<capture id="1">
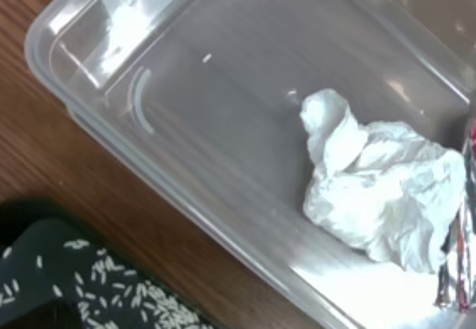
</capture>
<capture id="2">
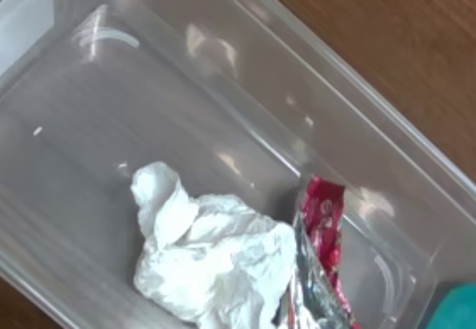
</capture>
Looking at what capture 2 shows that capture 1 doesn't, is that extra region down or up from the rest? Up
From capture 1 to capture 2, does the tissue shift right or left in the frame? Left
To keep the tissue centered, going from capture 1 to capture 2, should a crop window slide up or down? Down
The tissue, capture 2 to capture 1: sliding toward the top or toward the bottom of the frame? Toward the top
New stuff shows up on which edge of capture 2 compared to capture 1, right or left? Right
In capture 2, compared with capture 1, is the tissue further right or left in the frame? Left
